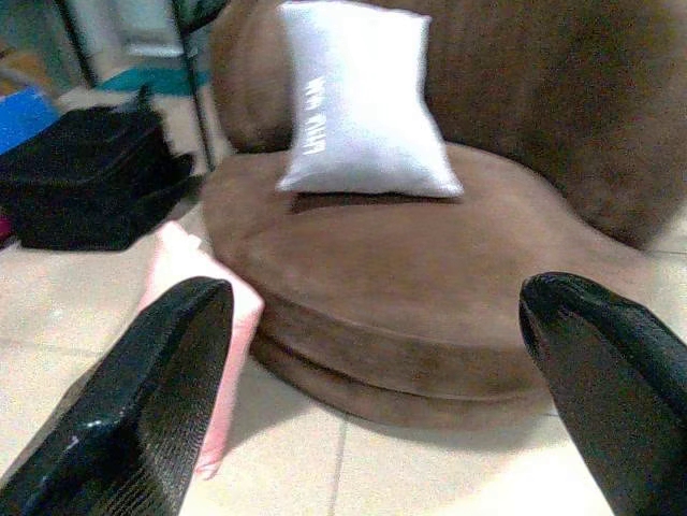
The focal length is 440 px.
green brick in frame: no
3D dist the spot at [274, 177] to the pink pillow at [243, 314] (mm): 277
